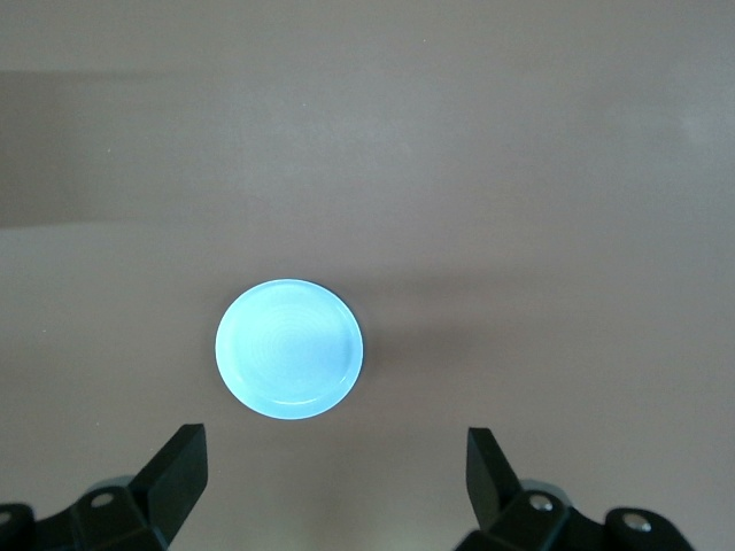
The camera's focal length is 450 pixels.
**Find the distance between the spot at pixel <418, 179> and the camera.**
It's roughly 0.545 metres from the lens.

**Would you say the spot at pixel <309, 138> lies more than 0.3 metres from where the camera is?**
Yes.

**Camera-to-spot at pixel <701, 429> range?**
It's roughly 0.612 metres from the lens.

